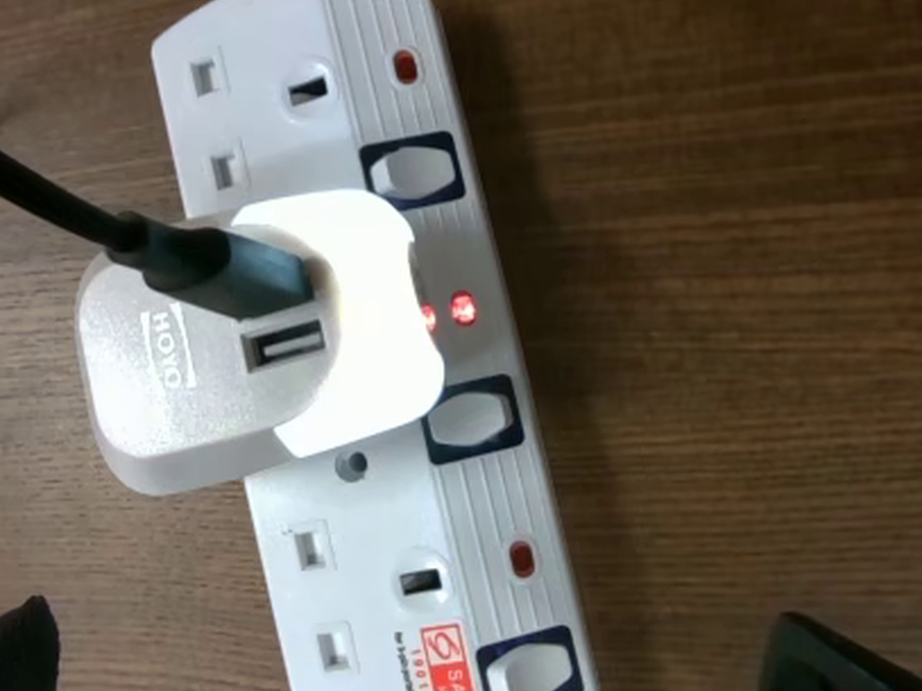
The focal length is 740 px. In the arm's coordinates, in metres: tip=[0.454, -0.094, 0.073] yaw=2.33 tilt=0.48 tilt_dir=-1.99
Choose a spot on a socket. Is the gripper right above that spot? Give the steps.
Socket: at (374, 542)
Spot straight below the gripper: (467, 548)
Offset right in the picture ~ -0.020 m
Offset up in the picture ~ 0.001 m
Picture right, in the arm's axes = (cos(yaw), sin(yaw)) = (cos(2.33), sin(2.33)) = (-0.688, 0.725)
Picture up, in the arm's axes = (-sin(yaw), cos(yaw)) = (-0.725, -0.688)
Move = offset right * picture right + offset up * picture up = -0.020 * (-0.688, 0.725) + 0.001 * (-0.725, -0.688) = (0.013, -0.015) m
New position = tip + move = (0.454, -0.094) + (0.013, -0.015) = (0.467, -0.109) m
Length of the move = sqrt(0.013**2 + (-0.015)**2) = 0.01985 m
Lined up (within 0.02 m)? 0.01985 < 0.02, so yes
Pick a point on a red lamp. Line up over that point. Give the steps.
Red lamp: at (467, 311)
Spot straight below the gripper: (467, 548)
Offset right in the picture ~ 0.000 m
Offset up in the picture ~ 0.050 m
Picture right, in the arm's axes = (cos(yaw), sin(yaw)) = (cos(2.33), sin(2.33)) = (-0.688, 0.725)
Picture up, in the arm's axes = (-sin(yaw), cos(yaw)) = (-0.725, -0.688)
Move = offset right * picture right + offset up * picture up = 0.000 * (-0.688, 0.725) + 0.050 * (-0.725, -0.688) = (-0.036, -0.034) m
New position = tip + move = (0.454, -0.094) + (-0.036, -0.034) = (0.418, -0.128) m
Length of the move = sqrt((-0.036)**2 + (-0.034)**2) = 0.050 m
Lined up before moving (within 0.02 m)? 0.050 >= 0.02, so no
